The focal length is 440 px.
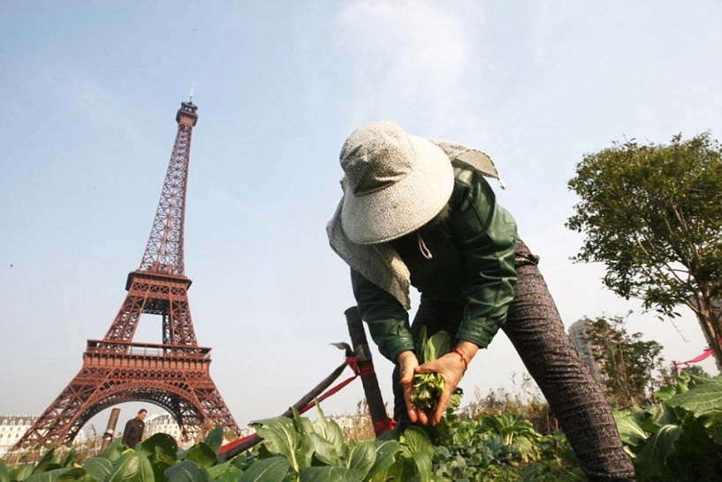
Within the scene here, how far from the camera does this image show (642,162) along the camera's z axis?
39.0ft

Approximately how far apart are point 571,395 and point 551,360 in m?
0.15

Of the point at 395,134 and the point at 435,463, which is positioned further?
the point at 435,463

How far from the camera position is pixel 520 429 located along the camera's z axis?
4.92 m

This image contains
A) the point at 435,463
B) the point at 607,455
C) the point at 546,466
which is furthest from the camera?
the point at 546,466

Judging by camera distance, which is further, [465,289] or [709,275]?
[709,275]

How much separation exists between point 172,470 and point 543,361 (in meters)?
1.42

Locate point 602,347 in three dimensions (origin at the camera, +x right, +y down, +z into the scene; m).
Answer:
(6.15, 2.71, 11.18)

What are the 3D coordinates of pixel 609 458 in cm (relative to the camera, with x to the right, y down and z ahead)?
(92, 80, 162)

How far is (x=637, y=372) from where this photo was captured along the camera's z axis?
35.4 feet

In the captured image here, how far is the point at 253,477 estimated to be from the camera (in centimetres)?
117

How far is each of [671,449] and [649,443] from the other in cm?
12

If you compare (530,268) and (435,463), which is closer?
(530,268)

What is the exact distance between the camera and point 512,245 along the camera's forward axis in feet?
6.00

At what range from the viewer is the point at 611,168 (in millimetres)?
12094

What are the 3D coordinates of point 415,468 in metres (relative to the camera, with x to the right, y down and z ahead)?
(0.20, 0.81, 1.56)

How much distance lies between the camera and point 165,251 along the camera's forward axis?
109 ft

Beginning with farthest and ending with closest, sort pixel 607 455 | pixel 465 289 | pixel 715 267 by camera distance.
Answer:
pixel 715 267 > pixel 465 289 > pixel 607 455

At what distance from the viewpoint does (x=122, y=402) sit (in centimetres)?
2625

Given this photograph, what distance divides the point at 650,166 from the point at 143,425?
44.3ft

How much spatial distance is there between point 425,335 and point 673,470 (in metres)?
1.45

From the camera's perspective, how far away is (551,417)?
19.6ft

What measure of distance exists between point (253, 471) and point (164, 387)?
92.3 feet
